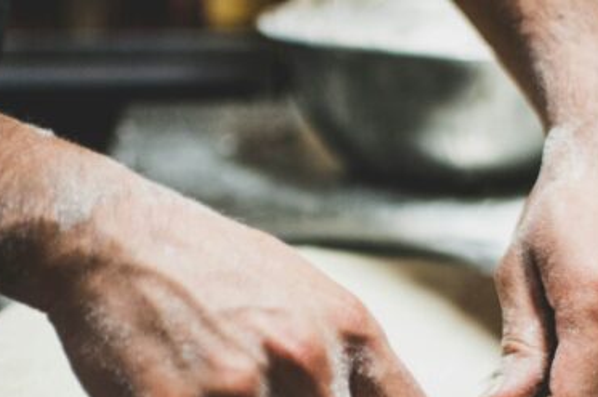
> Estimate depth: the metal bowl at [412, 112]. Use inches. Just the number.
35.6
